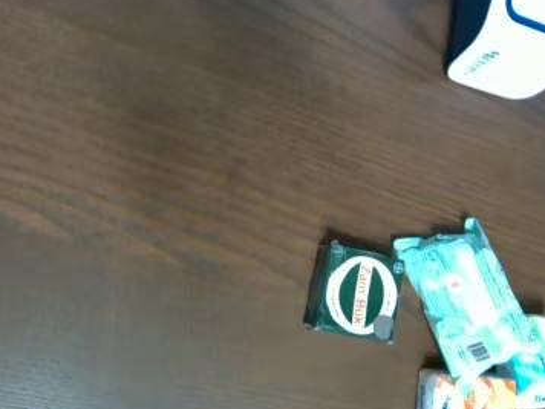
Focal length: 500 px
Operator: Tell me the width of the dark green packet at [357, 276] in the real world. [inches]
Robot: 2.6 in
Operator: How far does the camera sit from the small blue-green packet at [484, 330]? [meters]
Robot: 0.373 m
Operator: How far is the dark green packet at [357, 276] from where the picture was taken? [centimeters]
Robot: 35.8 cm
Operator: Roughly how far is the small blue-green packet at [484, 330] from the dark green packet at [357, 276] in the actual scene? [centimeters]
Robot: 10.8 cm
